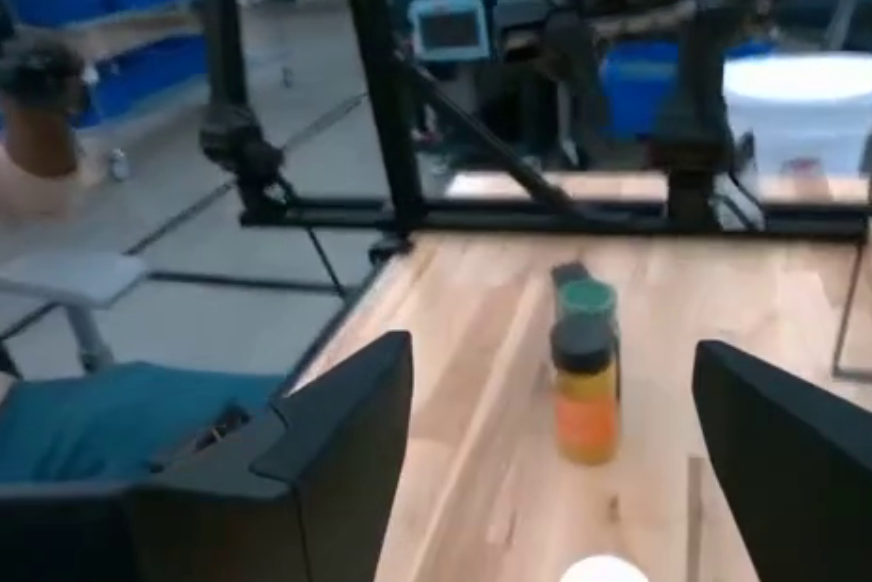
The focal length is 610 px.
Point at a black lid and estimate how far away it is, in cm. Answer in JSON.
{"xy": [582, 336], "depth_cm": 43.0}
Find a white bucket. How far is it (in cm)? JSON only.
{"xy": [805, 97], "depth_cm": 159.2}
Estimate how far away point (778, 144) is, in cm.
168.9
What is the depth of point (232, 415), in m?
0.524
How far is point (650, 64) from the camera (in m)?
2.169
